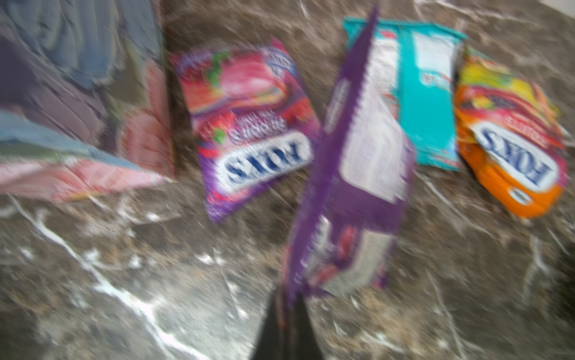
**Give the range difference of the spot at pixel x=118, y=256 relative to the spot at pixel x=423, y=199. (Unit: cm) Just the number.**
-3.4

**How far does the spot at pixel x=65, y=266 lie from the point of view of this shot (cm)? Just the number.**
17.9

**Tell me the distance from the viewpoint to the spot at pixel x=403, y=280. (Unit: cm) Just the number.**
20.1

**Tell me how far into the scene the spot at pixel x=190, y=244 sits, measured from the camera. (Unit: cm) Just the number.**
19.1

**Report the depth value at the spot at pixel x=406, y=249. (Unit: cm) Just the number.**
20.7

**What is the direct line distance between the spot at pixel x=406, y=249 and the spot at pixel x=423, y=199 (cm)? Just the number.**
5.5

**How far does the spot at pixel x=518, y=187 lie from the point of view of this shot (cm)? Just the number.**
20.0

